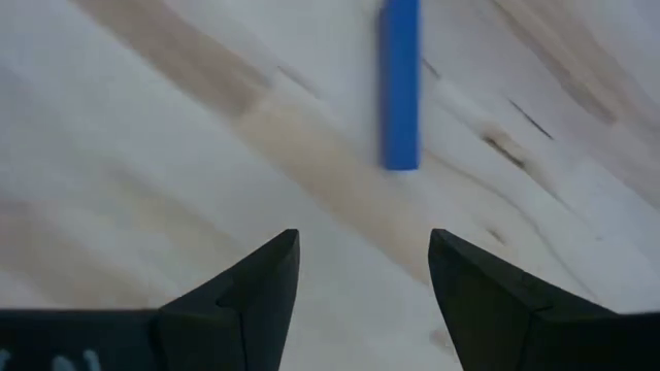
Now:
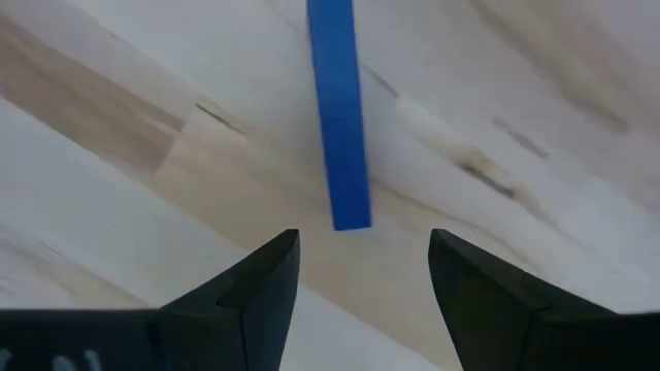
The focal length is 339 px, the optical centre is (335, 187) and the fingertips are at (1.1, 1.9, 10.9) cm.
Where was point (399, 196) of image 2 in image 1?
[432, 157]
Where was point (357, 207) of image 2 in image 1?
[405, 153]
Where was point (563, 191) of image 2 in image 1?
[564, 167]
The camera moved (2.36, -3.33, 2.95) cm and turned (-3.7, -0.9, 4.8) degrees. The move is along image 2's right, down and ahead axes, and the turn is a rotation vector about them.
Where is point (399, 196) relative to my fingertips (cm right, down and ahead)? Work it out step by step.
Same point in image 1: (432, 157)
Lens distortion: small
With the camera's turn undone = (432, 157) rotated by (3.7, 0.9, -4.8) degrees = (435, 126)
Disparity in y = 126 - 196 = -70 px
Pixels from centre = 126 - 187 = -61 px
Depth = (focal length * move down - pixels from centre * move ahead) / disparity = (339 * (-3.33) - (-61) * 2.95) / (-70) = (-1128.87 - (-179.95)) / (-70) = -948.92 / (-70) = 13.6 cm
Right of the camera = (x - centre x) * depth / focal length = (399 - 335) * 13.6 / 339 = 2.6 cm
Down from the camera = (y - centre y) * depth / focal length = (196 - 187) * 13.6 / 339 = 0.4 cm
Offset = (right, down, depth) - fingertips = (2.6, 0.4, 13.6) - (1.1, 1.9, 10.9) = (1.5, -1.5, 2.7) cm
Between the fingers? no
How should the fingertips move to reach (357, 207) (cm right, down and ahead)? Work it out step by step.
Same point in image 1: (405, 153)
Lens distortion: small
With the camera's turn undone = (405, 153) rotated by (3.7, 0.9, -4.8) degrees = (407, 125)
Disparity in y = 125 - 207 = -82 px
Pixels from centre = 125 - 187 = -62 px
Depth = (focal length * move down - pixels from centre * move ahead) / disparity = (339 * (-3.33) - (-62) * 2.95) / (-82) = (-1128.87 - (-182.9)) / (-82) = -945.97 / (-82) = 11.5 cm
Right of the camera = (x - centre x) * depth / focal length = (357 - 335) * 11.5 / 339 = 0.7 cm
Down from the camera = (y - centre y) * depth / focal length = (207 - 187) * 11.5 / 339 = 0.7 cm
Offset = (right, down, depth) - fingertips = (0.7, 0.7, 11.5) - (1.1, 1.9, 10.9) = (-0.4, -1.2, 0.6) cm
Between the fingers? maybe
